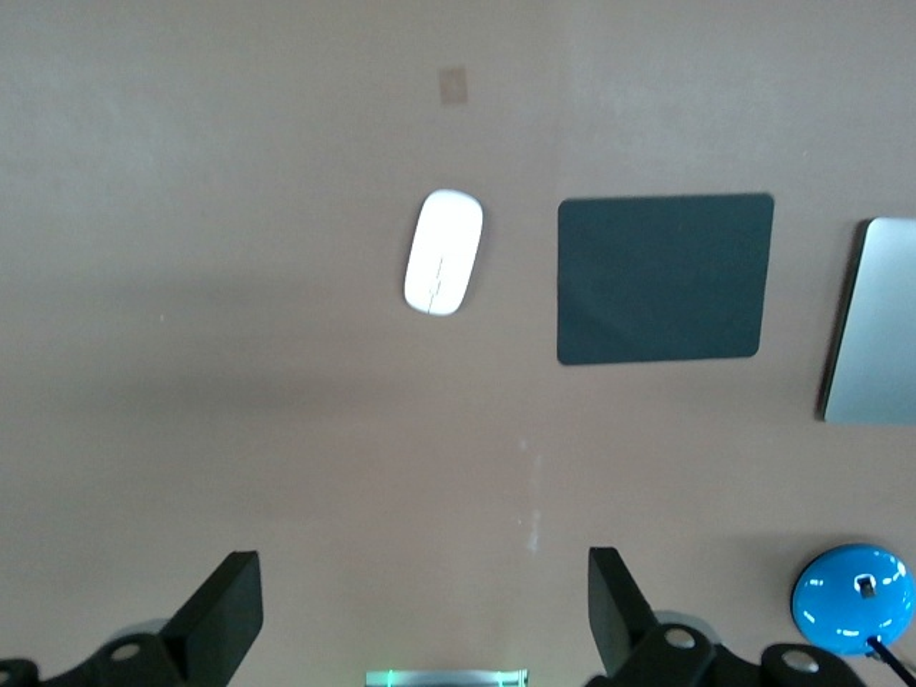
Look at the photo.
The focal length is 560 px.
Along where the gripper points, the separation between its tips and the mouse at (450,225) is 36.4 centimeters.
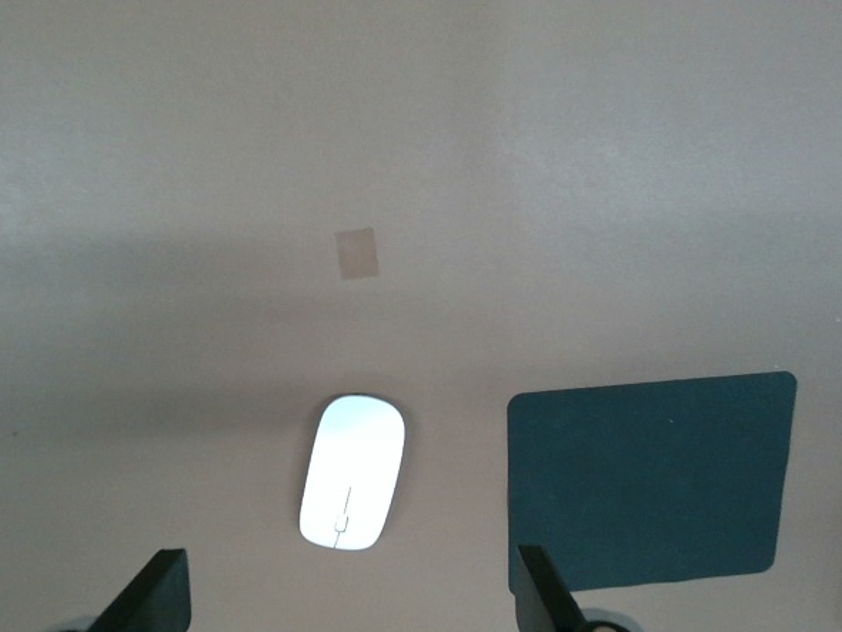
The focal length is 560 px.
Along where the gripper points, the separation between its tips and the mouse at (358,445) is 20.0 centimeters.
